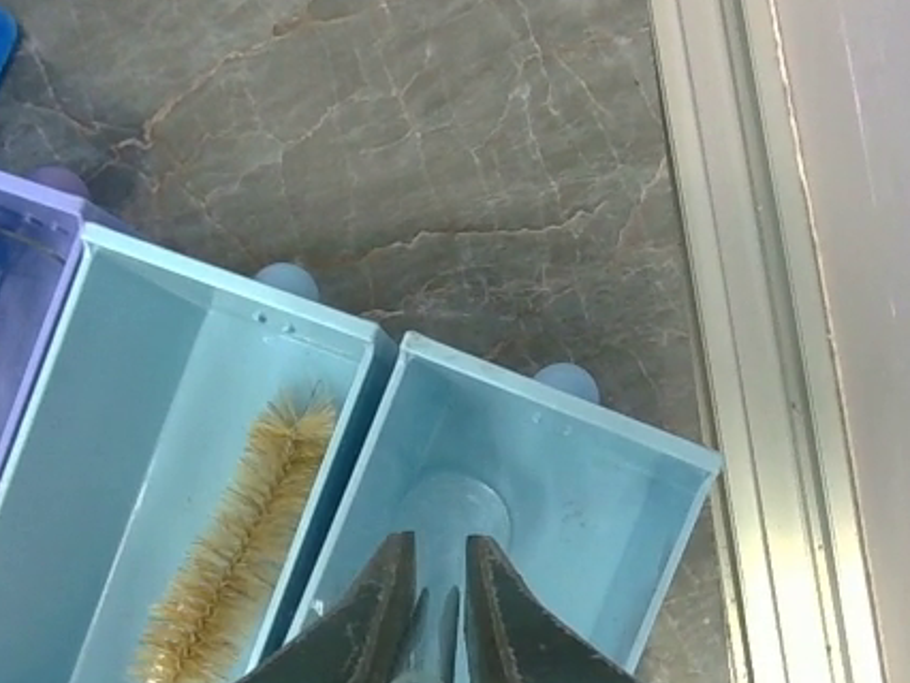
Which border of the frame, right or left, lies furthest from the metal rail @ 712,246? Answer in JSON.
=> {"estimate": "left"}
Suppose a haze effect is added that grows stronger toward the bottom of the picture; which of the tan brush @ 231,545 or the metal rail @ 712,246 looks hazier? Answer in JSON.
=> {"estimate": "the tan brush"}
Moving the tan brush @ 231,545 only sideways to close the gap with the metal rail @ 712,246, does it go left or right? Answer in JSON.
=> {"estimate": "right"}
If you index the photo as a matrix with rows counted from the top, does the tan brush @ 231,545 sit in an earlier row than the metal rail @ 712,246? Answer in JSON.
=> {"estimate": "no"}
